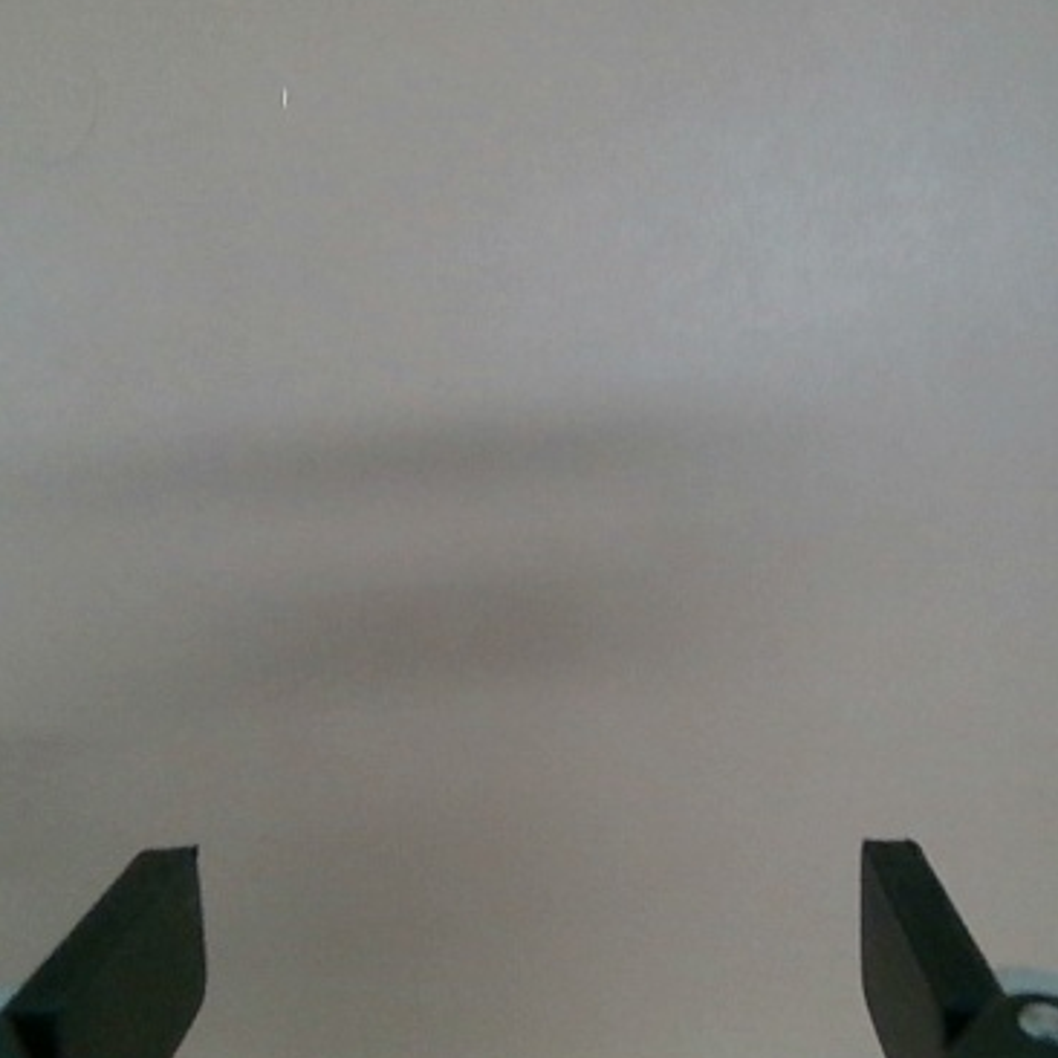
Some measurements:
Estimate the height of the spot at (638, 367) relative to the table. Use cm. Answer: 0.0 centimeters
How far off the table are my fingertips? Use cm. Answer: 38.5 centimeters
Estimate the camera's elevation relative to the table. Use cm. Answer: 54.1 centimeters
